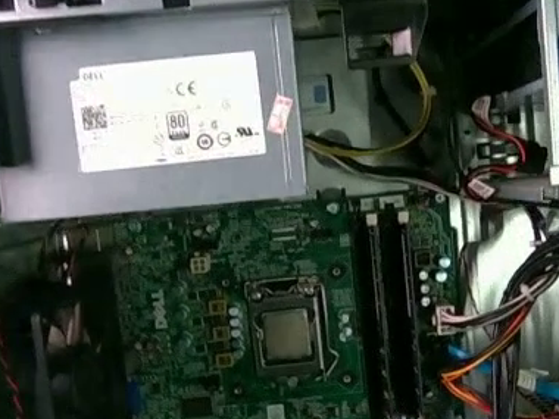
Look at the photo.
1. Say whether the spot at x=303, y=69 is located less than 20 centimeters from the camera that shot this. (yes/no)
No.
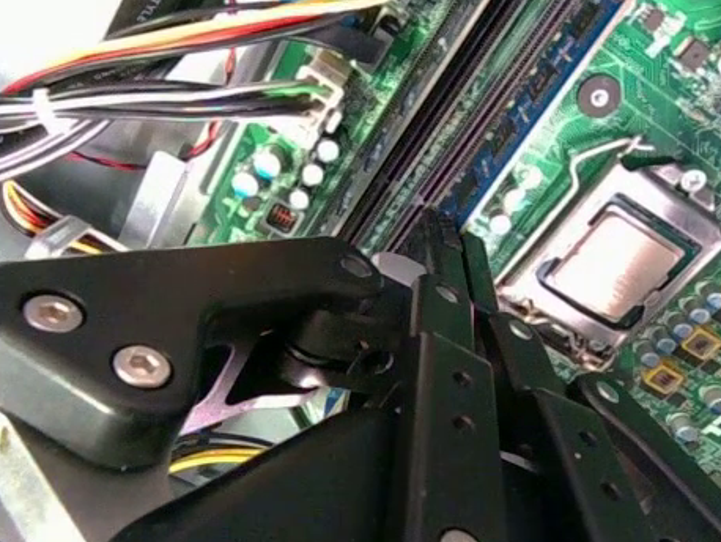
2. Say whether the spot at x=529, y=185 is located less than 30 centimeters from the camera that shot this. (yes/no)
Yes.
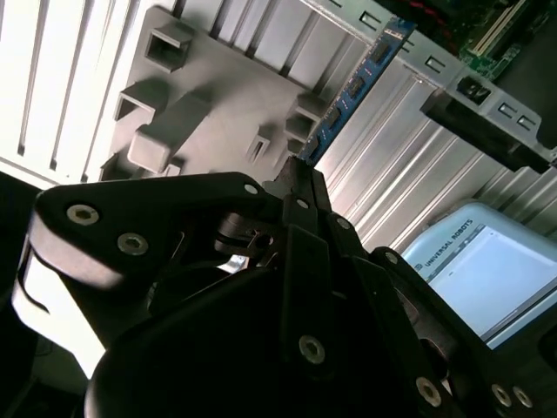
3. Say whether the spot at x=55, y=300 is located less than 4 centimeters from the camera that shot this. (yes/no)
No.
